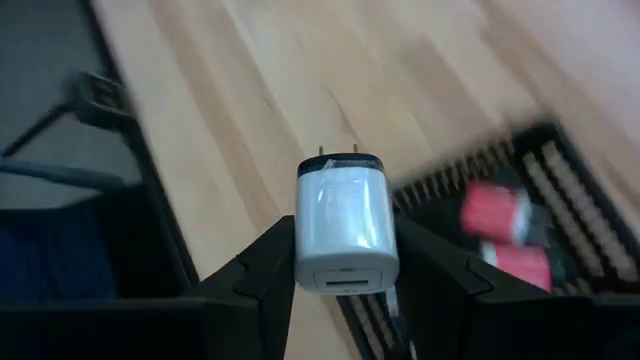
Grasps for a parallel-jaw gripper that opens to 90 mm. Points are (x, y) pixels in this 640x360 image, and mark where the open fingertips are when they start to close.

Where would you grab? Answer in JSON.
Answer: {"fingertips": [[77, 130], [136, 92]]}

